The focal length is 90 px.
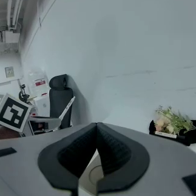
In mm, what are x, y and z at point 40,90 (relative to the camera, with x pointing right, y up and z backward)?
(-990, 102, -1425)

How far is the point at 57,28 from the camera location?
0.842 meters

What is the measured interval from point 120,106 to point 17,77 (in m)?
5.396

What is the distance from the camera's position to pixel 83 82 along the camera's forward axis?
0.844m

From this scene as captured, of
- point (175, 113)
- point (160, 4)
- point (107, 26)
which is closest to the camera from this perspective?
point (160, 4)

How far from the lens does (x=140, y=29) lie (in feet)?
1.264

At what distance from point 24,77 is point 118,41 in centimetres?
493.1

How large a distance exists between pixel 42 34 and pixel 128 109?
68.11 inches

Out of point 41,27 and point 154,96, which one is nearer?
point 154,96

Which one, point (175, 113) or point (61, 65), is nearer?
point (175, 113)

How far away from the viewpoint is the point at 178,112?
16.56 inches

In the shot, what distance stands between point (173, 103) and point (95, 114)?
0.655 m

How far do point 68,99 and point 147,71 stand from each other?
74.9 centimetres

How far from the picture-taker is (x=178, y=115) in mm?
426

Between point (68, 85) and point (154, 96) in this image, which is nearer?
point (154, 96)

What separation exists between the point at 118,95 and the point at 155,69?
30.4 cm

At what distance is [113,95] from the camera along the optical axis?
26.26 inches

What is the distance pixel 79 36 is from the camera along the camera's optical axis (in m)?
0.675

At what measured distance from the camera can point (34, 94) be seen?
4.761 feet

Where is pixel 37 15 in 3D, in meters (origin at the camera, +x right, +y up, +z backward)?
(-1.230, 1.560, -1.134)

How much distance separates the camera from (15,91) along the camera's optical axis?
12.429 ft

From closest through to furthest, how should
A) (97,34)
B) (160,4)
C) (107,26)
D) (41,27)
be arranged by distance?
(160,4) → (107,26) → (97,34) → (41,27)

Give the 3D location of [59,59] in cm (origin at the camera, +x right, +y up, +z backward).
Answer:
(-47.4, 46.2, -100.0)
